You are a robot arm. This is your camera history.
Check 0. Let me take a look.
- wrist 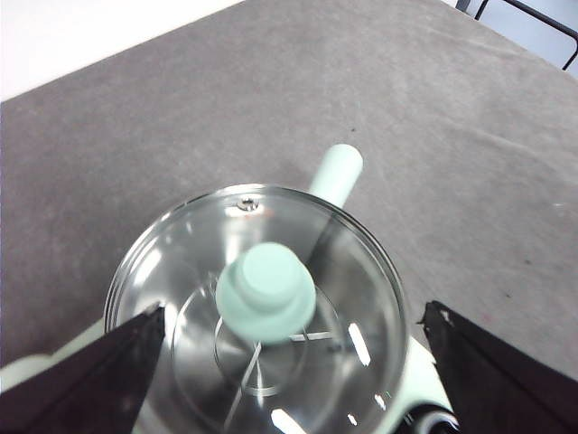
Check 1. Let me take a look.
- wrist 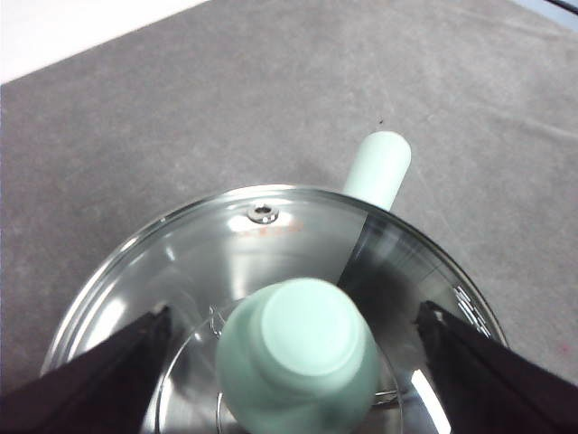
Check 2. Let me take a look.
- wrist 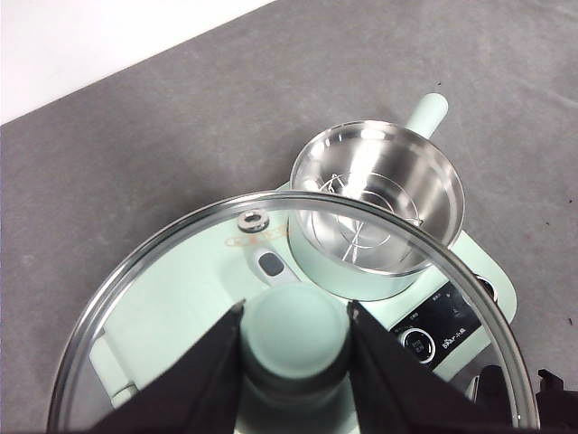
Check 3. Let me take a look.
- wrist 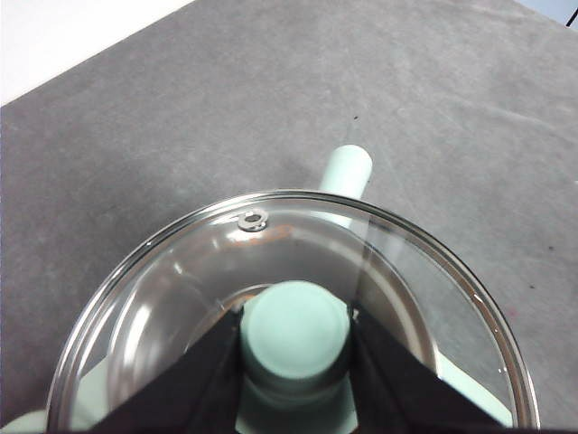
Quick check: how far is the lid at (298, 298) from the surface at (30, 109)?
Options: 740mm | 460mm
460mm
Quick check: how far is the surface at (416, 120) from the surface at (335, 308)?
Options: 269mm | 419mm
419mm
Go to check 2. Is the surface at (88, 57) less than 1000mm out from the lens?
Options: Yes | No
Yes
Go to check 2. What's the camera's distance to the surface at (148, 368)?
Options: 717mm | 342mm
342mm
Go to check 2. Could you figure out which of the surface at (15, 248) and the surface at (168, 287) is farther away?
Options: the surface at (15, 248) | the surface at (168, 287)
the surface at (15, 248)
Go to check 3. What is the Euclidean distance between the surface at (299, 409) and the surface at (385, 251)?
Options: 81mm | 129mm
81mm
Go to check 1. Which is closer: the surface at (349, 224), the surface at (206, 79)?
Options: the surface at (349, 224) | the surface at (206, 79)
the surface at (349, 224)
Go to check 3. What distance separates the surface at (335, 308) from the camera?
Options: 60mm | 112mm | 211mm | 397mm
112mm
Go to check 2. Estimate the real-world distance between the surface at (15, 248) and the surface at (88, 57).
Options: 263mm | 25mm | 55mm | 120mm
263mm
